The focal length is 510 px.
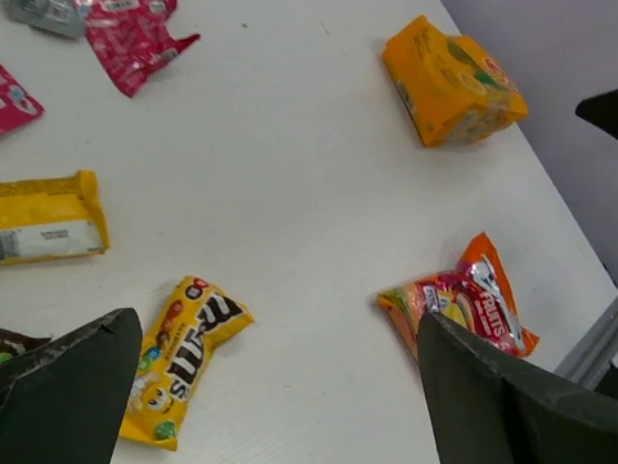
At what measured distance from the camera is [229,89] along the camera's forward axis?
47.7 cm

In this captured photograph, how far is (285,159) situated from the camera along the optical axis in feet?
1.575

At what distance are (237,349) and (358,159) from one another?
252 millimetres

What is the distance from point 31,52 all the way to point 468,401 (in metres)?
0.408

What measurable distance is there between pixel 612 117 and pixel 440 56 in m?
0.202

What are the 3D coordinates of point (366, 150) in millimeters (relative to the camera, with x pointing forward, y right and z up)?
(547, 61, 86)

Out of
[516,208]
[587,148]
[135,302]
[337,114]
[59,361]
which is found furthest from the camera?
[587,148]

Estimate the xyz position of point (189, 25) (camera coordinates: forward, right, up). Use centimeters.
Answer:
(48.3, -11.2, 19.4)

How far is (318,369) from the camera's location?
0.407 meters

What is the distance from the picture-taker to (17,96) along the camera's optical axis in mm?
357

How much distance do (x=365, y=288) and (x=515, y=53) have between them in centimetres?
51.6

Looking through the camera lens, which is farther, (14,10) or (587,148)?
(587,148)

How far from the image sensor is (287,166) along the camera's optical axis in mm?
477

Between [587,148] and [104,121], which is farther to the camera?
[587,148]

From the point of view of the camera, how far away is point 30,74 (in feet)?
1.231

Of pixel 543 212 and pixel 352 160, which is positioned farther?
pixel 543 212

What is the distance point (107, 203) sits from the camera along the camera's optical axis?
368 mm

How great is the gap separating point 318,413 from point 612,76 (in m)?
0.621

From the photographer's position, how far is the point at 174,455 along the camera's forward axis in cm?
32.1

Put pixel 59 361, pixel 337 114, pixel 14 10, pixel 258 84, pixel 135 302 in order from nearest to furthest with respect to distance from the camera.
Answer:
pixel 59 361, pixel 135 302, pixel 14 10, pixel 258 84, pixel 337 114

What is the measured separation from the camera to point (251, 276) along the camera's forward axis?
1.341ft

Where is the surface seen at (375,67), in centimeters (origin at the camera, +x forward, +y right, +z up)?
(61.6, 7.9, 19.4)

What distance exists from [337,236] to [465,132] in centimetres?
23.6
